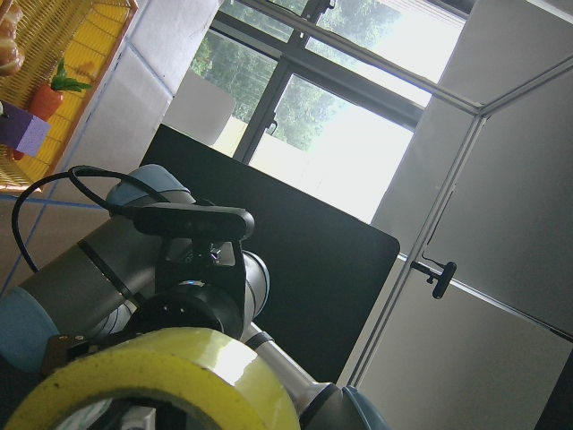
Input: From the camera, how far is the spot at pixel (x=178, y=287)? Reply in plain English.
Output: Around 31.1 centimeters.
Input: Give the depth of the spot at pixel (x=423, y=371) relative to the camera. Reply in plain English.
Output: Estimated at 246.4 centimeters.
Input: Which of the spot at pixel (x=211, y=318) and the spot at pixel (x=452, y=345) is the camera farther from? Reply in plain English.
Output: Looks like the spot at pixel (x=452, y=345).
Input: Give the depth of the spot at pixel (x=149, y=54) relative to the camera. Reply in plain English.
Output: About 105.6 centimeters from the camera.
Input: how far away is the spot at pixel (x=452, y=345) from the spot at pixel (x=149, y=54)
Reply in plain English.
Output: Roughly 227.3 centimeters.
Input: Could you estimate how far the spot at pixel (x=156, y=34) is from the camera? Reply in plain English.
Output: 104.1 centimeters or so.
